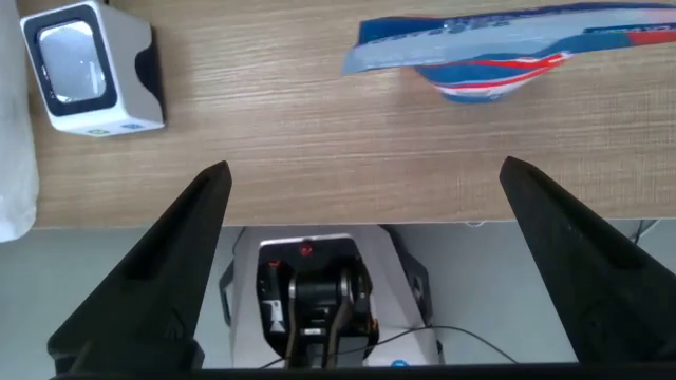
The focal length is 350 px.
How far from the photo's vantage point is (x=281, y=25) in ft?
1.10

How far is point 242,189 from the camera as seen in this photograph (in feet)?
1.19

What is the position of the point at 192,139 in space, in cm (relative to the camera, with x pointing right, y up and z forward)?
(-15.4, 5.2, 36.9)

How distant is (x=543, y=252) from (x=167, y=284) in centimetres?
9.7

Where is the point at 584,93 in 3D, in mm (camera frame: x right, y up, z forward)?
(204, 78, 284)

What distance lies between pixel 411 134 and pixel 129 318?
284 millimetres

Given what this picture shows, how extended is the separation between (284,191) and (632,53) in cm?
31.7

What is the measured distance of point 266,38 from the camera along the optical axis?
1.115 feet

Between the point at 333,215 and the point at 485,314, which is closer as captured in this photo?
the point at 333,215

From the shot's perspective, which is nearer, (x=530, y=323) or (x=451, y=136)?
(x=451, y=136)

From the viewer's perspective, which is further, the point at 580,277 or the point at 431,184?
the point at 431,184

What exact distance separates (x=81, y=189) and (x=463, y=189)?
0.43 metres

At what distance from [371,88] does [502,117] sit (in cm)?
11.8

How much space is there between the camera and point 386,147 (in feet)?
1.06

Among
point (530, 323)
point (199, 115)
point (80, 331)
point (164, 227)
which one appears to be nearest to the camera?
point (80, 331)

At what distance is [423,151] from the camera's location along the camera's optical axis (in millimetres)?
317

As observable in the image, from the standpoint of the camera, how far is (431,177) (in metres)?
0.32

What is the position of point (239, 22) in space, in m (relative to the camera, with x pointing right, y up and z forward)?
(-0.098, 0.165, 0.345)

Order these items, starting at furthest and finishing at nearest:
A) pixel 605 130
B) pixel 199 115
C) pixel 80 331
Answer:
1. pixel 199 115
2. pixel 605 130
3. pixel 80 331

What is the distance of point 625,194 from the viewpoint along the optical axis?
0.28 metres

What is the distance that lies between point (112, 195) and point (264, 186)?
192 mm

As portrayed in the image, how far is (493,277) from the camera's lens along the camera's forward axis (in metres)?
1.07

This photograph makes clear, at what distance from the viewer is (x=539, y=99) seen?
0.29 meters
